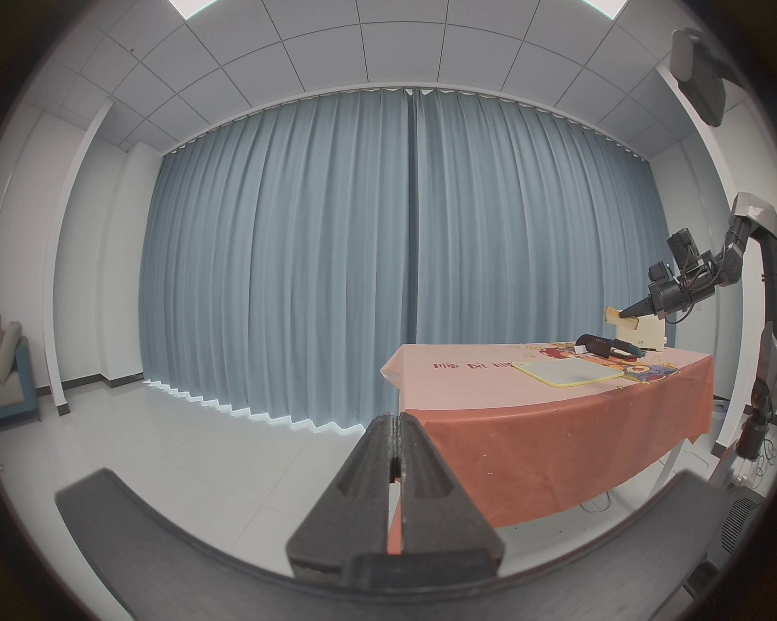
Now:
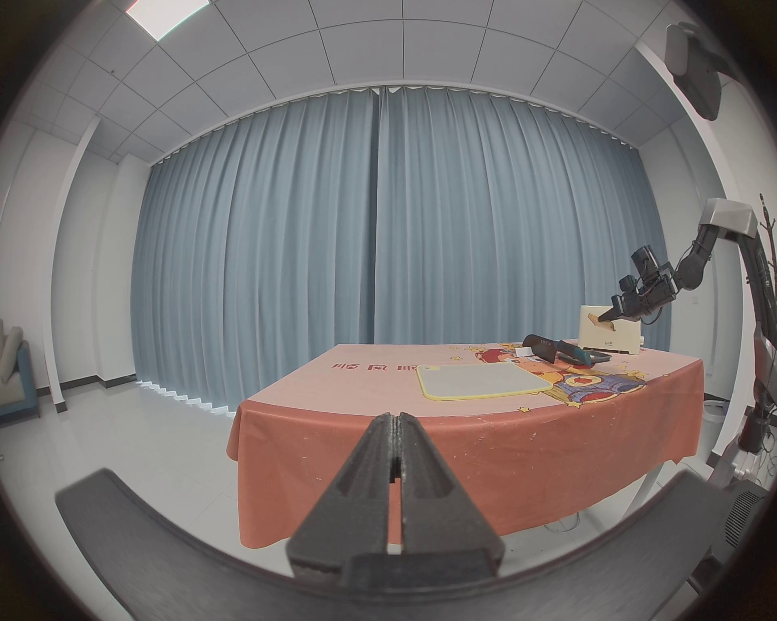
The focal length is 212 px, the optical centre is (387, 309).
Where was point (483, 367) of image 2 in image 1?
[562, 361]
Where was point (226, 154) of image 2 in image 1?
[249, 145]
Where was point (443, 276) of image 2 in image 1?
[481, 278]
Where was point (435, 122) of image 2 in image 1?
[469, 127]
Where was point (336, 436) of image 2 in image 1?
[519, 426]
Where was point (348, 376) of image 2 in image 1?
[464, 375]
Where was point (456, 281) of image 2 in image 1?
[493, 283]
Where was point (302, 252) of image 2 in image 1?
[340, 249]
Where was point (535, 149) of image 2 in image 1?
[560, 160]
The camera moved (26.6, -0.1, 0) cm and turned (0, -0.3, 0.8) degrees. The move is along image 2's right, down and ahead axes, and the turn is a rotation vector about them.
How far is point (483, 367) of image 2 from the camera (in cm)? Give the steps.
Match in image 1: (562, 361)
Lens distortion: too large to triangulate
Depth ~ 48.2 cm
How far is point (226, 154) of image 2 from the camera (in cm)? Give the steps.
Match in image 1: (249, 145)
Lens distortion: too large to triangulate
Depth ~ 141.3 cm
